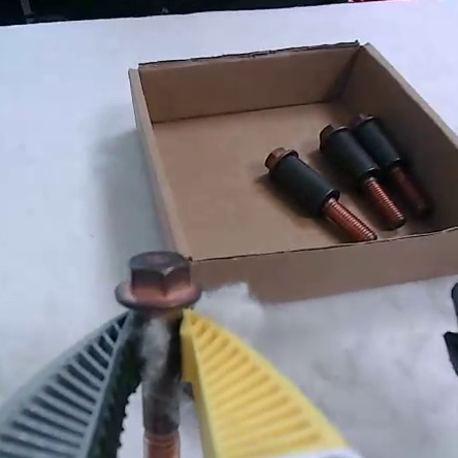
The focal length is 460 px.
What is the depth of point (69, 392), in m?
0.095
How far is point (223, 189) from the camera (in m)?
0.277
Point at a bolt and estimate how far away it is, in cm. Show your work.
Pixel: (292, 175)
Edges: (307, 212), (331, 186)
Size in pixels = sqrt((331 - 307)^2 + (212 - 186)^2) = 35 px
Physical size ≈ 1.9 cm
Distance = focal length * physical size / size in pixels = 460 * 1.9 / 35 = 25.0 cm
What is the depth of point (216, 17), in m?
0.425
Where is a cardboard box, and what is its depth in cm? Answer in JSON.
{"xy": [211, 115], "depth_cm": 31.4}
